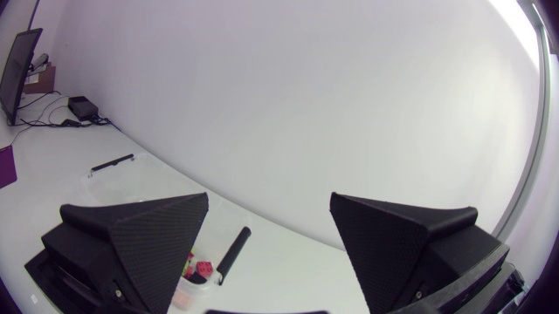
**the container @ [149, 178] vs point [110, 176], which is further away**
the container @ [149, 178]

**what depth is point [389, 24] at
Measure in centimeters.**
~40.5 centimeters

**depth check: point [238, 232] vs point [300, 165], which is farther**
point [300, 165]

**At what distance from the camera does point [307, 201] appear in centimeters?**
~59.3 centimeters

